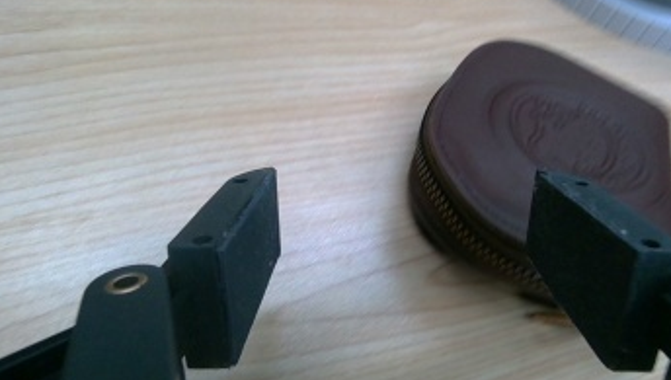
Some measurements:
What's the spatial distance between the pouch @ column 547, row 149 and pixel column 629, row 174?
2.9 centimetres
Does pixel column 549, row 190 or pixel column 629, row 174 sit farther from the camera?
Pixel column 629, row 174
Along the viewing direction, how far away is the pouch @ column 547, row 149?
13.3 centimetres
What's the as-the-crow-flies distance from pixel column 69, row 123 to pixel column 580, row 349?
18.4 centimetres
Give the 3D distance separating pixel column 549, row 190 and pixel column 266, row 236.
6.2 centimetres
